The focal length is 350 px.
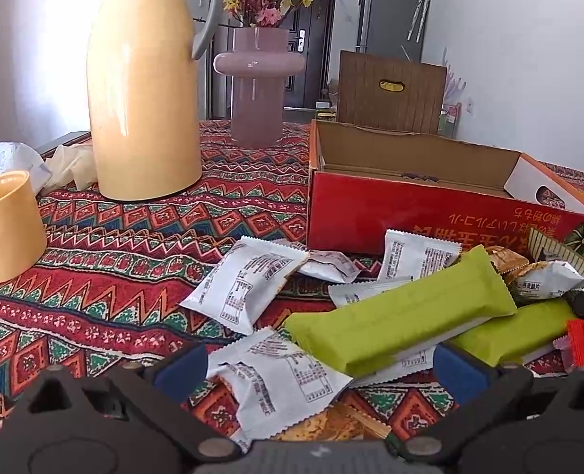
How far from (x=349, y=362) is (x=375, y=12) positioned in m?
3.17

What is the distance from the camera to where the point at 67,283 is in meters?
0.25

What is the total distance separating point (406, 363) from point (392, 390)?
1.9 cm

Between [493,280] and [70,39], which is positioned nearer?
[493,280]

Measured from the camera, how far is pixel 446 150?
464 mm

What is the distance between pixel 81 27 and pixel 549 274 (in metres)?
3.31

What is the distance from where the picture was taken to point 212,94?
342.7 cm

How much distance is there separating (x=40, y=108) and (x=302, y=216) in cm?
345.9

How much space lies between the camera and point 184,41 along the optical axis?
32.6 cm

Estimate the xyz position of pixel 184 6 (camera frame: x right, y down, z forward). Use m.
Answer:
(-0.124, -0.256, 0.318)

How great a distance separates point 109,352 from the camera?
0.20m

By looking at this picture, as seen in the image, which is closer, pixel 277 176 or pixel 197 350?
pixel 197 350

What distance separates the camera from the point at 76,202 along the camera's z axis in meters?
0.38

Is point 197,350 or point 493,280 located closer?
point 197,350

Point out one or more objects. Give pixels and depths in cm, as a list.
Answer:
- open red cardboard box (421, 212): 27.2 cm
- tall yellow thermos jug (146, 84): 32.4 cm
- white packet (279, 377): 15.6 cm

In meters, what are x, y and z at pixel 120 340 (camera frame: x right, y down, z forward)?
(-0.114, 0.066, 0.207)

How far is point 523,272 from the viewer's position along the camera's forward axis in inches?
8.60

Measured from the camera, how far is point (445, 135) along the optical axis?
200.6cm
